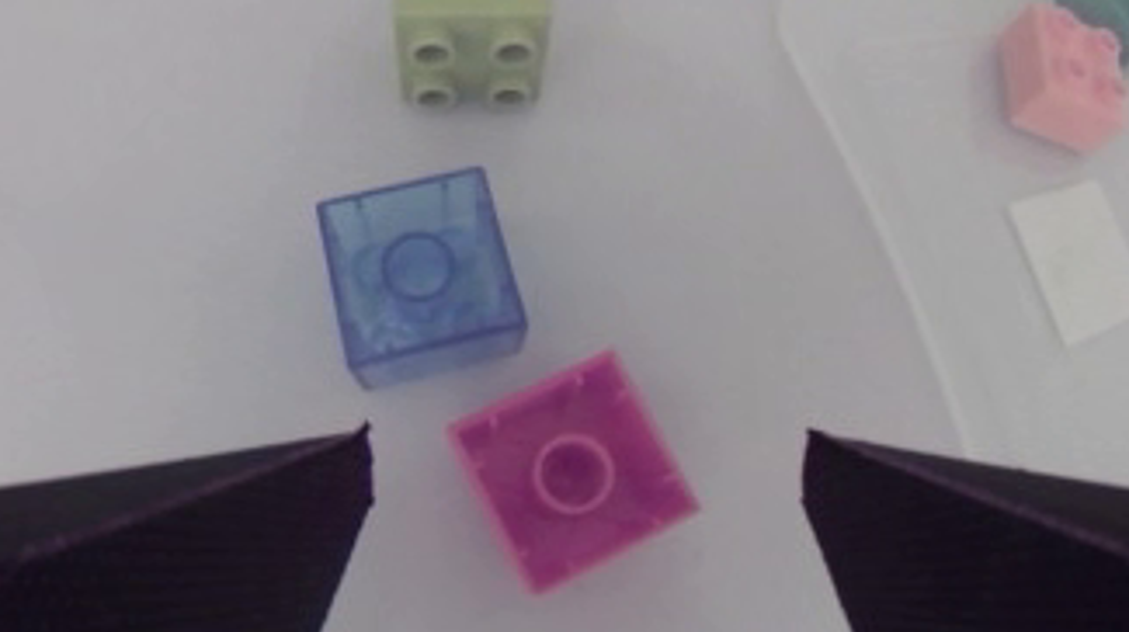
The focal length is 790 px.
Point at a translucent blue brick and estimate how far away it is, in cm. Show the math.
Pixel: (432, 317)
Edges: (335, 297), (507, 258)
Apparent size = √((507 − 335)² + (297 − 258)²) = 176 px
Actual size ≈ 3.1 cm
Depth = focal length × actual size ÷ apparent size = 790 × 3.1 ÷ 176 = 13.9 cm
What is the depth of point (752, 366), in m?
0.16
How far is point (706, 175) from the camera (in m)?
0.17
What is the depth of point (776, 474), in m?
0.15
